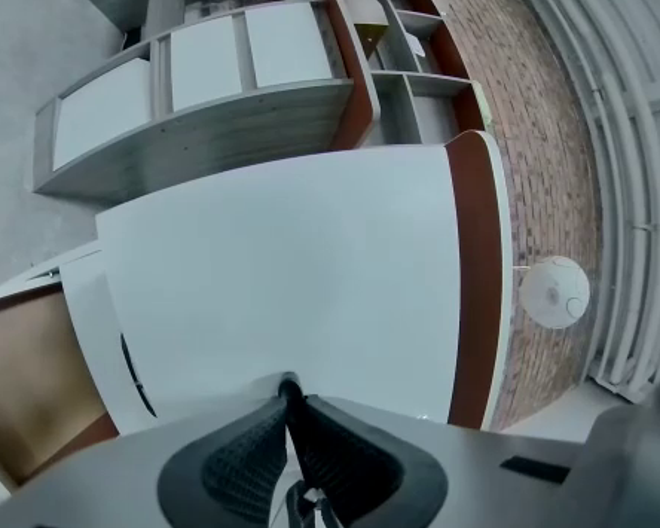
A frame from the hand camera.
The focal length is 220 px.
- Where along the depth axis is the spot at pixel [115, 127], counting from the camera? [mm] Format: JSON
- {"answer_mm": 267}
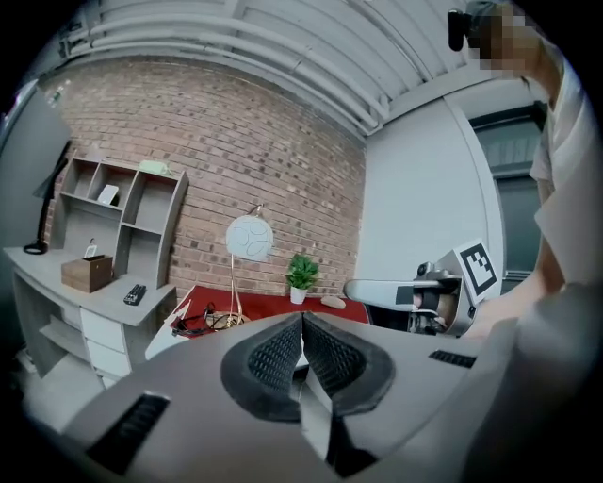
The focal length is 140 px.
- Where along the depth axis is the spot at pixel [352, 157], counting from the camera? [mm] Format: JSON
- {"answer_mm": 1363}
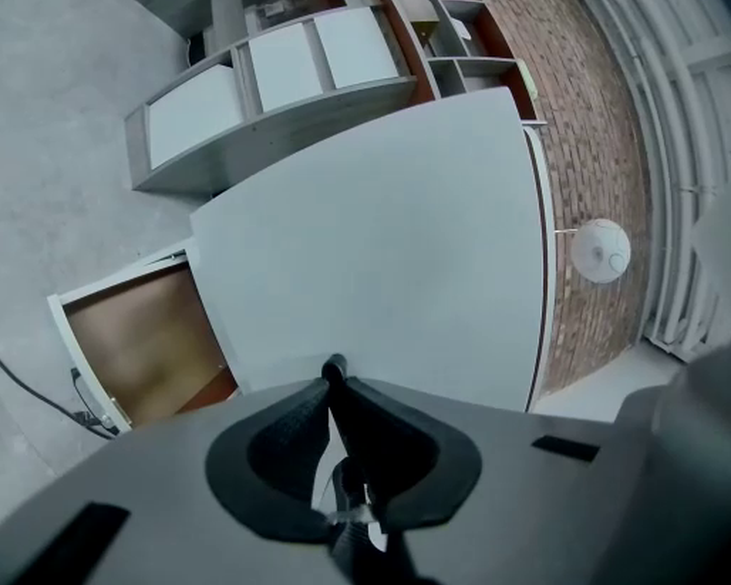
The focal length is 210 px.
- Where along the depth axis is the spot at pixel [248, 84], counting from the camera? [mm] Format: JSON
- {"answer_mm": 273}
